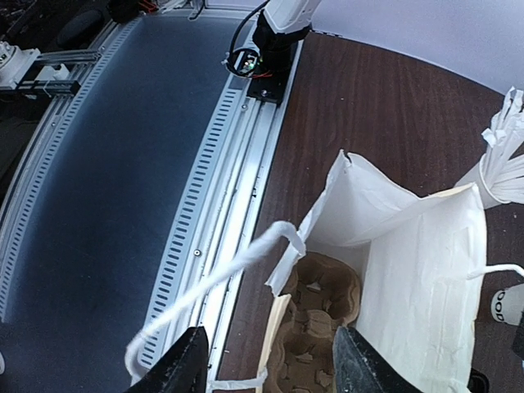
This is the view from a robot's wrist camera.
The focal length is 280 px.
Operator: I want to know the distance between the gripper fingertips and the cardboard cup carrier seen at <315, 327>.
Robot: 22.4 centimeters
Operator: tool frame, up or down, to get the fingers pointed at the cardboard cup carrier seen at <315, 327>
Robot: down
